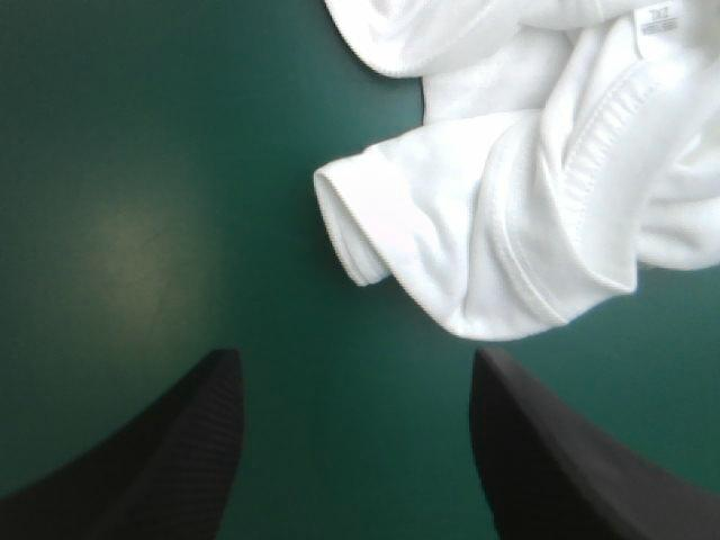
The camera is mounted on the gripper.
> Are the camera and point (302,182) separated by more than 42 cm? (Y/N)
N
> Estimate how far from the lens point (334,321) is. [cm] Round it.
21
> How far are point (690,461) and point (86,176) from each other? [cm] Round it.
25
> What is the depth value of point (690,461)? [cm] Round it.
22
